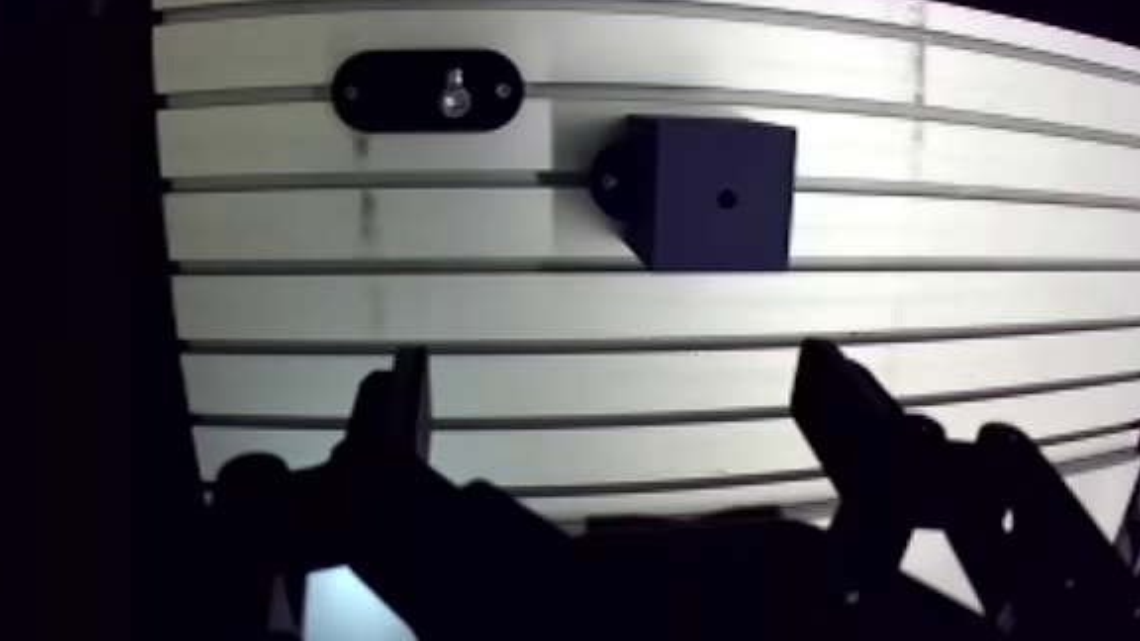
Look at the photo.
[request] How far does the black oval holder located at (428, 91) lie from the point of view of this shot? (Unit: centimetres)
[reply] Its depth is about 40.1 cm.
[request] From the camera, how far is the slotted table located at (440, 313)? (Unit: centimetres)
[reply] Depth: 44.5 cm.
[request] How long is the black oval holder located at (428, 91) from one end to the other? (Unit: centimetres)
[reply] My estimate is 10.5 cm.
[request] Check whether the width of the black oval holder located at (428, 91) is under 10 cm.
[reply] yes
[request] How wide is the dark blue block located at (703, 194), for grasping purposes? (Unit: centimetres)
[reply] That'd be about 7.5 cm.
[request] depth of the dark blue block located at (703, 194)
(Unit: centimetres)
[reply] 35.9 cm, roughly.
